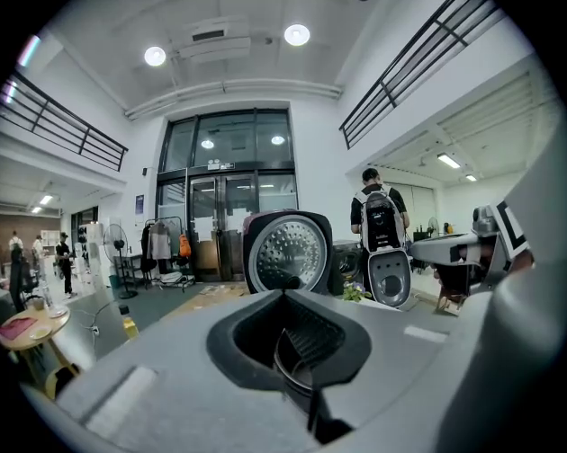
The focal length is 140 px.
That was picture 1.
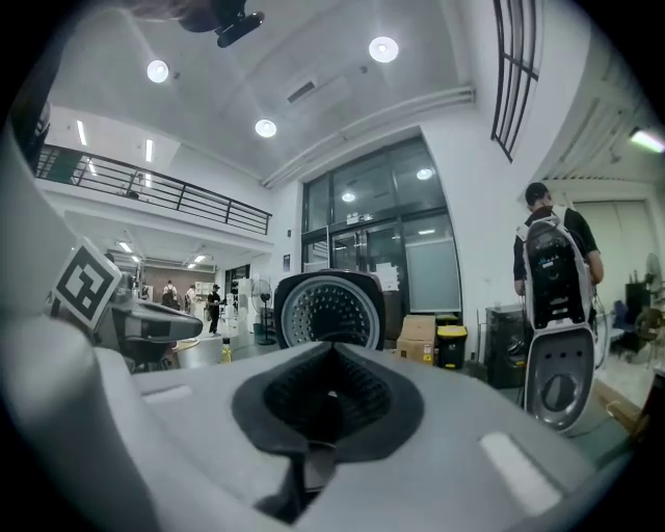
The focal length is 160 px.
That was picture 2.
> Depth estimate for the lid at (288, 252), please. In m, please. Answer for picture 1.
0.3 m
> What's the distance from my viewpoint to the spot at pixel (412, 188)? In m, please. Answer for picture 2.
2.8 m
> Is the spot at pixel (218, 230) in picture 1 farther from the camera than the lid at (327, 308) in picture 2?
yep
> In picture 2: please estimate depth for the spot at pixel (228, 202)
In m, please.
3.5 m
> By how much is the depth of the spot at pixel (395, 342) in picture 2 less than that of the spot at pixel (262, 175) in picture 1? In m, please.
0.4 m
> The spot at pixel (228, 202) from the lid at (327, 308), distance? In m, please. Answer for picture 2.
4.6 m
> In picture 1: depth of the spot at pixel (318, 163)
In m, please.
2.8 m
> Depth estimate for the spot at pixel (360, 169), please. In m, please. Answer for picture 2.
3.5 m
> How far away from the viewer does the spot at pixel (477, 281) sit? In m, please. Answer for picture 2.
1.8 m
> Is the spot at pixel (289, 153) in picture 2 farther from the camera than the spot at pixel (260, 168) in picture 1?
yep
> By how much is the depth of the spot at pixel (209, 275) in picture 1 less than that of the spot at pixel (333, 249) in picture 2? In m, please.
0.9 m
